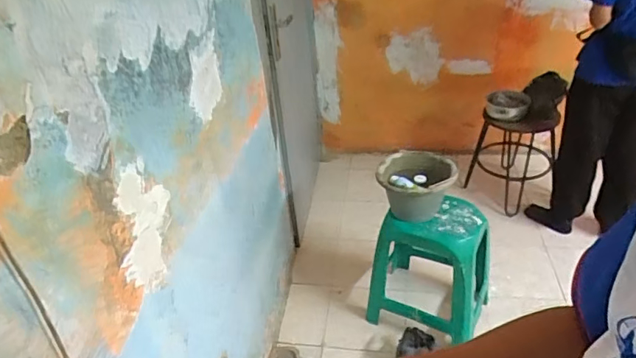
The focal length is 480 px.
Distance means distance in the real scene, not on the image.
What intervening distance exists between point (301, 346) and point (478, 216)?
0.800m

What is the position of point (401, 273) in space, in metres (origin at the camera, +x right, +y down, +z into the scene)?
(0.352, 0.401, 2.048)

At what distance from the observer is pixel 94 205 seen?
2.410ft

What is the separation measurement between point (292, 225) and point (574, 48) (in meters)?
1.536

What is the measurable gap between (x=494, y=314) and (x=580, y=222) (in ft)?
2.032

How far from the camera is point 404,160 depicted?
166.1 centimetres

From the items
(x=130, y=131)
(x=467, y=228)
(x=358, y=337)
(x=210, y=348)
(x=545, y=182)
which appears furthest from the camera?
(x=545, y=182)

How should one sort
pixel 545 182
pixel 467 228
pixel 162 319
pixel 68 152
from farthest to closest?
pixel 545 182, pixel 467 228, pixel 162 319, pixel 68 152

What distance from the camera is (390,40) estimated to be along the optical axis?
2461 millimetres

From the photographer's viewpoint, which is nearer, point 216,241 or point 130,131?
point 130,131

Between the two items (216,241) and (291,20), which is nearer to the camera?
(216,241)

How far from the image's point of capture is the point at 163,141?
0.966m

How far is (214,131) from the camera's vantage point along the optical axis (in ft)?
4.055

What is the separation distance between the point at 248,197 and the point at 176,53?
2.327 feet

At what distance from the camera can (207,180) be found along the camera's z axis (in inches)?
47.76

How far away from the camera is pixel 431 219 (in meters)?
1.626

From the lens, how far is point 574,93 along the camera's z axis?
196.9cm

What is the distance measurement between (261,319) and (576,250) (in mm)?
1431

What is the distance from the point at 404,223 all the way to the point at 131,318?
1.020 meters

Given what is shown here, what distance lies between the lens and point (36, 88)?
604 mm

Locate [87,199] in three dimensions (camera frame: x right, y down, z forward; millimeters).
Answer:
(-353, 31, 716)

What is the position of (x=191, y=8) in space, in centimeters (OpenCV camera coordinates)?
(-29.2, -39.3, 108.2)

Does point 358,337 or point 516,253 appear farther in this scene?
point 516,253
